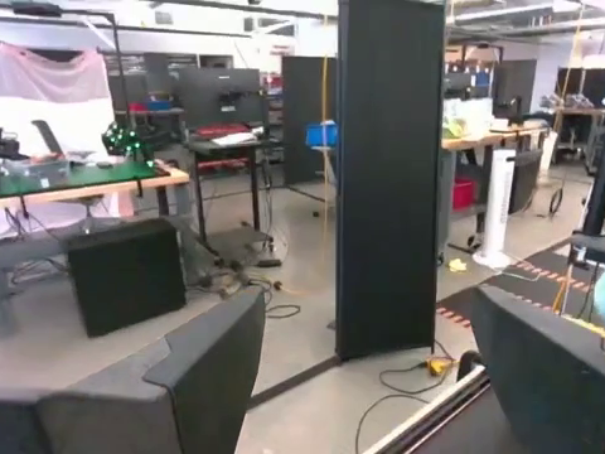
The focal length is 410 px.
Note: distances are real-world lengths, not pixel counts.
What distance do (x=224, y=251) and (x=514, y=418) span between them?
3.561 m

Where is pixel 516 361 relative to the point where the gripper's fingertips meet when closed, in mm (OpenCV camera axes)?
(26, 8, -27)

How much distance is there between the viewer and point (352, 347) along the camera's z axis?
212.0 centimetres

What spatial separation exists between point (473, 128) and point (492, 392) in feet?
10.282

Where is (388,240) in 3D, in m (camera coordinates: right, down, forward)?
(0.418, 0.064, 1.941)

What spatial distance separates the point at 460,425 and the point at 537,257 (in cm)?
315.9

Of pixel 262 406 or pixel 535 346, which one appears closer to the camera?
pixel 535 346

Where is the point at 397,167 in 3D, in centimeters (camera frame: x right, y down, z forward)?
(43.7, -27.3, 184.0)

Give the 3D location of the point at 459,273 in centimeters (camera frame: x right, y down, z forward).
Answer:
(125.2, 36.6, 315.8)

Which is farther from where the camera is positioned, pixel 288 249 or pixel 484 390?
pixel 288 249

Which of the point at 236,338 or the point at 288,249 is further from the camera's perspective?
the point at 288,249

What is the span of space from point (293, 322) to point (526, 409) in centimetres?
255.3

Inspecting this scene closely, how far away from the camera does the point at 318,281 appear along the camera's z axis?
308.4cm

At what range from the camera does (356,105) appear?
1.715 meters

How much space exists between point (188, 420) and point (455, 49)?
531.6 centimetres

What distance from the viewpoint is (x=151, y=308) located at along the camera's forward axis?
2646 mm

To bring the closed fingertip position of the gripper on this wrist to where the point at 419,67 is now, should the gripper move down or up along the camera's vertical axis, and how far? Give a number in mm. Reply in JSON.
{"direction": "up", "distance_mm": 710}

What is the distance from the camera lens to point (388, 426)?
5.628 ft

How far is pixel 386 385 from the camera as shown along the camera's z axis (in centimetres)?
196.1

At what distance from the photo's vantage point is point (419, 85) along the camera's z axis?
69.11 inches

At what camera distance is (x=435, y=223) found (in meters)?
1.961

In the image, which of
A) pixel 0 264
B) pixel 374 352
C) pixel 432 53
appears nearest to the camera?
pixel 432 53

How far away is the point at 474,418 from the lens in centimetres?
70.0

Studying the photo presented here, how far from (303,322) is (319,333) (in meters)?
0.171

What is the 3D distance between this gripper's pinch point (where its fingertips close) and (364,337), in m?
2.098

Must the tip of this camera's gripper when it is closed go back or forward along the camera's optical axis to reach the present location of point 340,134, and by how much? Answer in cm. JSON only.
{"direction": "forward", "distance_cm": 163.8}

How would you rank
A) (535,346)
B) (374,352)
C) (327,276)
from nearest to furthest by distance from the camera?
1. (535,346)
2. (374,352)
3. (327,276)
